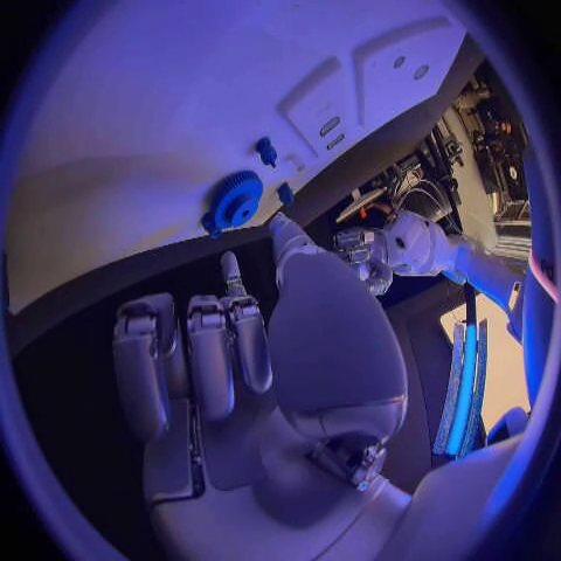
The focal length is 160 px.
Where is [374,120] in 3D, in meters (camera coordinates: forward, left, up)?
(0.140, -0.128, 0.166)

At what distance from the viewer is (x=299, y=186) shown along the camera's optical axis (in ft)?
0.821

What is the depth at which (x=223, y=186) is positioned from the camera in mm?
133

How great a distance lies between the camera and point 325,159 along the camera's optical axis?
20.0 centimetres

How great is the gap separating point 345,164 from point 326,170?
0.171 ft

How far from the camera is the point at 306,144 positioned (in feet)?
0.473

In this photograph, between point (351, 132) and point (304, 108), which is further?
point (351, 132)

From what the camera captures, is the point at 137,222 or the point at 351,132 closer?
the point at 137,222

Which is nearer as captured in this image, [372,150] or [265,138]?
[265,138]

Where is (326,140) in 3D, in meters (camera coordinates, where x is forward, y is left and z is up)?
(0.143, -0.056, 0.124)

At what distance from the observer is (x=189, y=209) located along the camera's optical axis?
137 millimetres

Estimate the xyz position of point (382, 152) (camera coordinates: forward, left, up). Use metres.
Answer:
(0.279, -0.256, 0.247)

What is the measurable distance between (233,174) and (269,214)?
0.543 ft

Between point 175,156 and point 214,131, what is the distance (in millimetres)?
28

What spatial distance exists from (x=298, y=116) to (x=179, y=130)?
8.5 cm

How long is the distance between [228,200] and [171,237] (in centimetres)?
7.8

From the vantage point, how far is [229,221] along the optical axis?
16.1cm

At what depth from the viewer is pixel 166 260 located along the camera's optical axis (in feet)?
0.664

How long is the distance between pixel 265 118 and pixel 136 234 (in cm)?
13.5

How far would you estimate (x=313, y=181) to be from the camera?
0.263m

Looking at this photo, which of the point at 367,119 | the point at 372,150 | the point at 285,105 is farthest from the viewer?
the point at 372,150

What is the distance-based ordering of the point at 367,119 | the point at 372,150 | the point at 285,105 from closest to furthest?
the point at 285,105, the point at 367,119, the point at 372,150

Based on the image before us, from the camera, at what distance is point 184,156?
0.083 m
